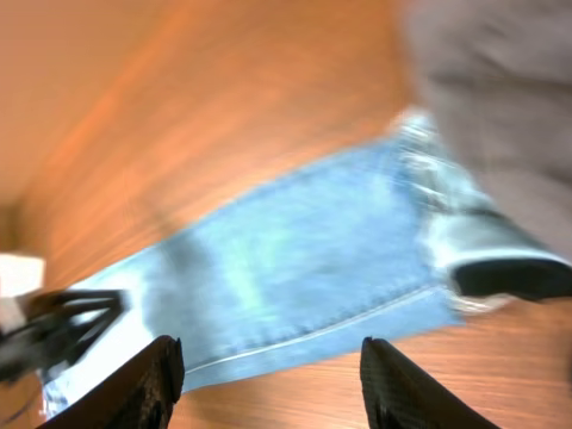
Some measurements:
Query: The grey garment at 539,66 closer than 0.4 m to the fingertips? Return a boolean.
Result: True
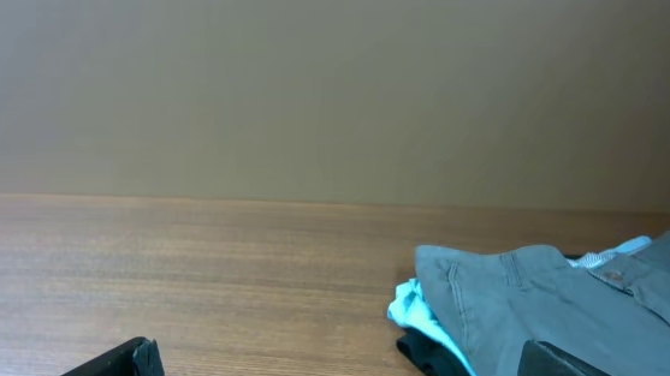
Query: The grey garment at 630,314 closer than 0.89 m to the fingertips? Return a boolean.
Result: True
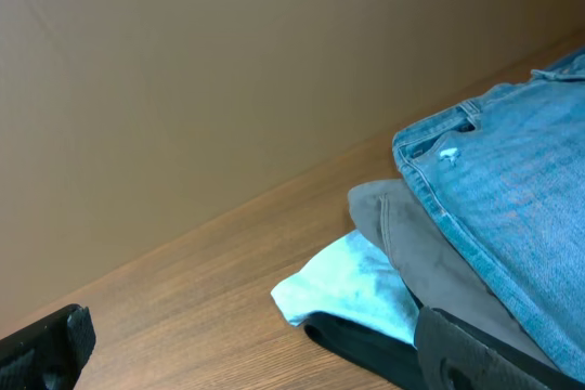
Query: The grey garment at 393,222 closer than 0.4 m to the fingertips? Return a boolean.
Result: True
